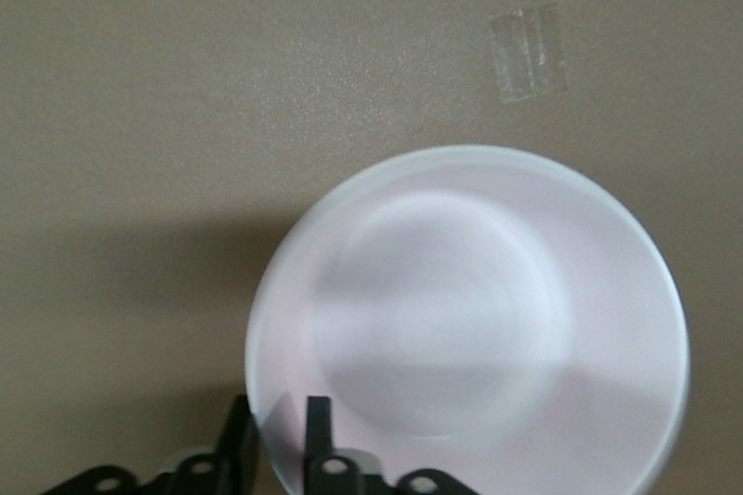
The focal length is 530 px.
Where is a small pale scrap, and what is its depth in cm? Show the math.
Pixel: (529, 52)
Endpoints: (523, 10), (533, 95)
Apparent size = sqrt((533 - 523)**2 + (95 - 10)**2) = 86 px
Real size ~ 2.8 cm
Distance = focal length * real size / apparent size = 530 * 2.8 / 86 = 17.3 cm
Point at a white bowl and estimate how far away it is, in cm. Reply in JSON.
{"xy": [480, 308], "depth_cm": 17.6}
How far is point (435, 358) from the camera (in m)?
0.178
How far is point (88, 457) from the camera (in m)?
0.195
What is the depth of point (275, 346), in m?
0.162
